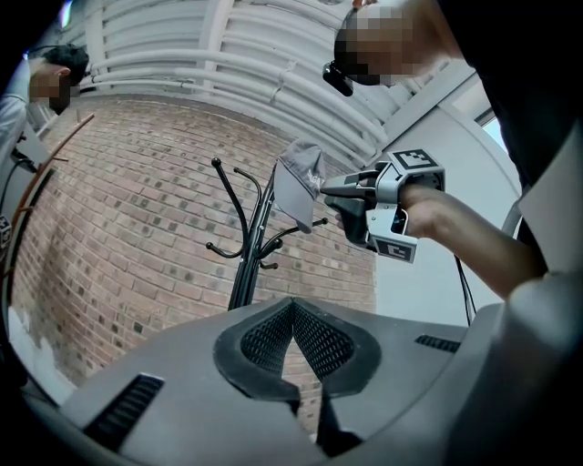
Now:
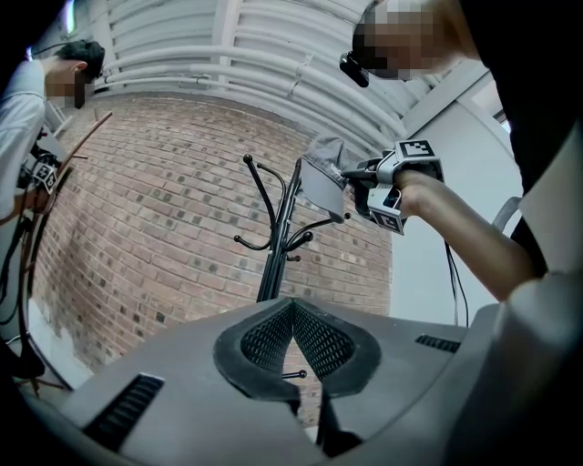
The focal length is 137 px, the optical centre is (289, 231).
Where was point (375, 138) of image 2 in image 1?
[357, 145]
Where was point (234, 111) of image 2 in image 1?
[216, 116]
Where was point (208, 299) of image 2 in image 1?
[184, 309]
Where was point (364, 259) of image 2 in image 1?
[347, 264]
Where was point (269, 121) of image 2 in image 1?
[251, 127]
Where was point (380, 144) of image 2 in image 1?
[362, 150]
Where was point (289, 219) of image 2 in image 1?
[263, 225]
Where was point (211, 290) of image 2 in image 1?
[188, 300]
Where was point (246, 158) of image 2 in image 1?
[214, 162]
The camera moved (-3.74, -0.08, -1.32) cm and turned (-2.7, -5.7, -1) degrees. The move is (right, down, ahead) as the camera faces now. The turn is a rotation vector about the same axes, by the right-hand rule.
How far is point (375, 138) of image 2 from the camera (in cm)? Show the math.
Match in image 1: (357, 145)
Lens distortion: too large to triangulate
Estimated depth ≈ 96.2 cm
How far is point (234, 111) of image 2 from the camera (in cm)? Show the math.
Match in image 1: (216, 116)
Lens distortion: too large to triangulate
Estimated depth ≈ 86.2 cm
